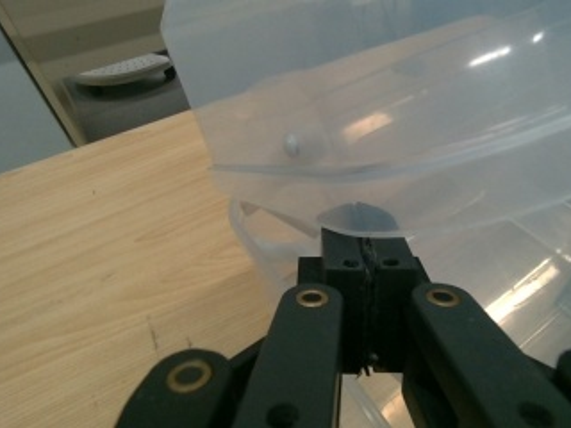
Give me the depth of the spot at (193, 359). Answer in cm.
6.1cm.
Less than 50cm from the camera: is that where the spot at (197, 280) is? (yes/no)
Yes.
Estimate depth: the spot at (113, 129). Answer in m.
1.614m.
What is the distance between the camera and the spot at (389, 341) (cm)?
8.1cm.
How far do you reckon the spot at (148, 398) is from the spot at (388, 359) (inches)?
2.0in.
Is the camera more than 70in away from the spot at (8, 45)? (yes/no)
No.
